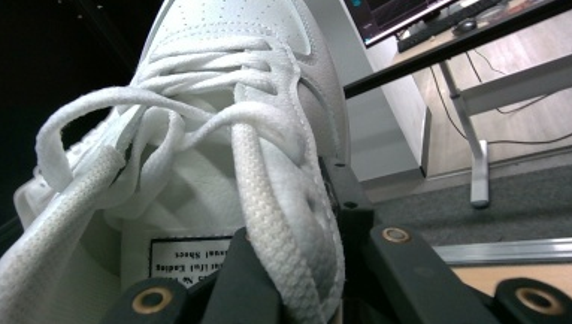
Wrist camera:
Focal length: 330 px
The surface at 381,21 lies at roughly 1.48m from the camera.
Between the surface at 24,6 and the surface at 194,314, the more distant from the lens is the surface at 24,6.
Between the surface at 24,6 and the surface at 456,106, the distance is 1.88m.
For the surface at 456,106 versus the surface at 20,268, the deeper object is the surface at 456,106.
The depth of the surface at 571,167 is 1.37m.
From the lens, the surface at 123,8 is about 1.45m away.
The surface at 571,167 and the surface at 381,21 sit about 1.01m from each other.
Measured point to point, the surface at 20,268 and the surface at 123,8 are 1.70m apart.
